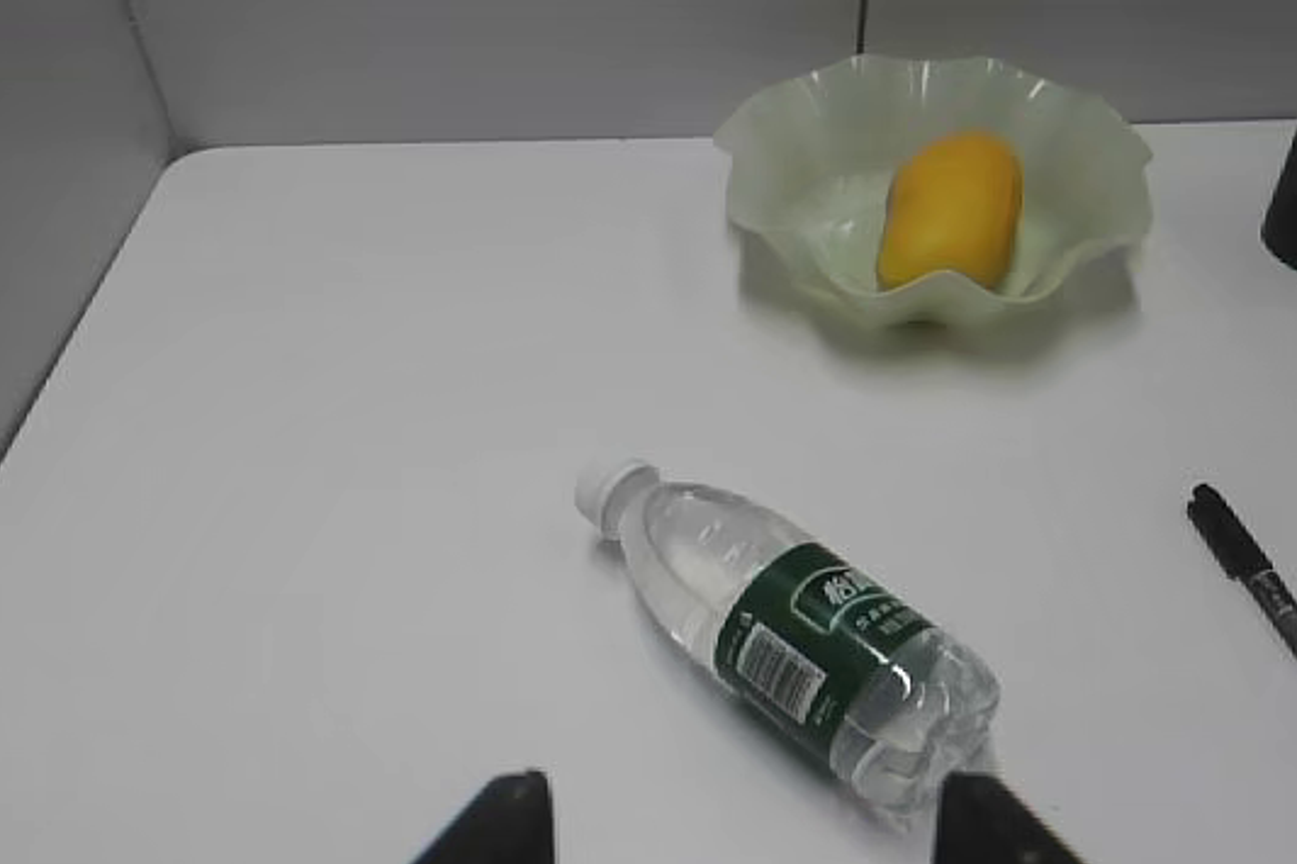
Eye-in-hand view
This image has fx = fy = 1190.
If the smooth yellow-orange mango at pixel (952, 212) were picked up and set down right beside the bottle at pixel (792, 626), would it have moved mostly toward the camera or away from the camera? toward the camera
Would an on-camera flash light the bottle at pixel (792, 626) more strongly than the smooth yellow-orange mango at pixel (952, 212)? yes
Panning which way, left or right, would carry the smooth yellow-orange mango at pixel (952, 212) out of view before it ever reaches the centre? left
